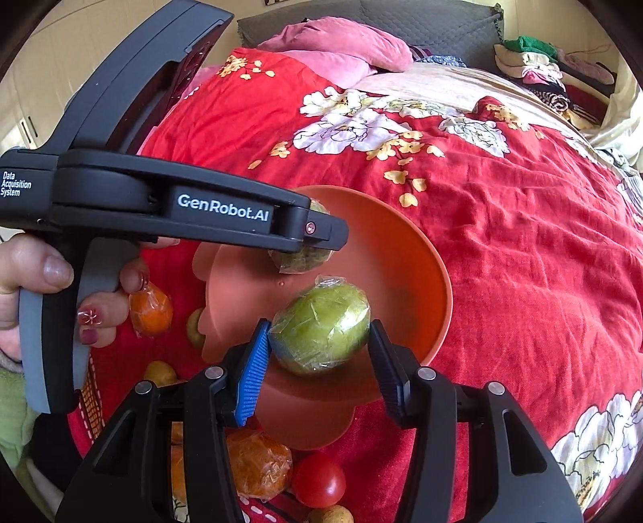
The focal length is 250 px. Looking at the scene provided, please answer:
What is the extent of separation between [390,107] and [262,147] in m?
0.238

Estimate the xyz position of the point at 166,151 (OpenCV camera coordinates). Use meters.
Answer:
(-0.223, -0.166, 0.285)

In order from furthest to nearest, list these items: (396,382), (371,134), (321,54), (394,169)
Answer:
1. (321,54)
2. (371,134)
3. (394,169)
4. (396,382)

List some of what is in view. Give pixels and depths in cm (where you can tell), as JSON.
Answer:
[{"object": "lighter green wrapped fruit", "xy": [322, 330], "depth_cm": 9.7}, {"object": "red tomato", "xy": [320, 479]}]

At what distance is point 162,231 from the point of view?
5.2cm

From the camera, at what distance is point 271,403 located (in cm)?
9.5

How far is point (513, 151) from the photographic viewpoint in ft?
0.732

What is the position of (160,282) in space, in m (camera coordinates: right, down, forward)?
(-0.138, 0.015, 0.184)

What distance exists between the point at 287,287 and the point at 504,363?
141mm

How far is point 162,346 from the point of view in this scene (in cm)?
14.9

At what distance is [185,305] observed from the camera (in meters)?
0.166

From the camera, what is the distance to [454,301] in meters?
0.126

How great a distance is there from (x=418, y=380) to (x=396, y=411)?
0.49 inches

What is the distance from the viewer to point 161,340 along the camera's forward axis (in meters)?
0.153

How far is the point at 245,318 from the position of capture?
14.6cm

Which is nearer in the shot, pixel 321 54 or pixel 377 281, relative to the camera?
pixel 377 281

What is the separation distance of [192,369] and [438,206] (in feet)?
0.719

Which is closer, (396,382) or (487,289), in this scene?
(396,382)
